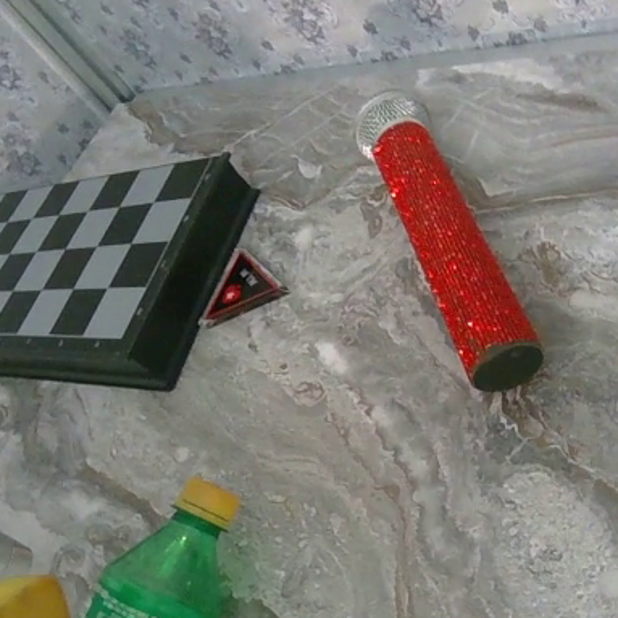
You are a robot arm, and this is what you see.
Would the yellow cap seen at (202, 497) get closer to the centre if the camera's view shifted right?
No.

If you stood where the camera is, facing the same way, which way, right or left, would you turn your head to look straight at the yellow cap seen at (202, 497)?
Left.

